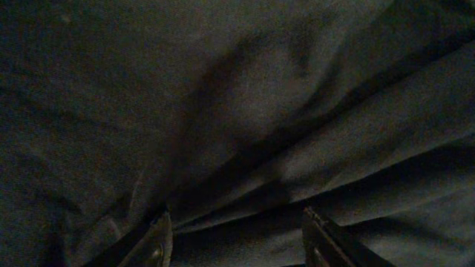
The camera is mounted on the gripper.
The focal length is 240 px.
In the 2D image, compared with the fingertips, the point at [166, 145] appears higher.
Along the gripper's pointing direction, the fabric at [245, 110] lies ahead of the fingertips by 0.022 meters.
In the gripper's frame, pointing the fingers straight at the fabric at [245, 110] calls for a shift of 0.004 meters right and 0.037 meters up.
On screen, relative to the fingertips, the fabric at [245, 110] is higher.
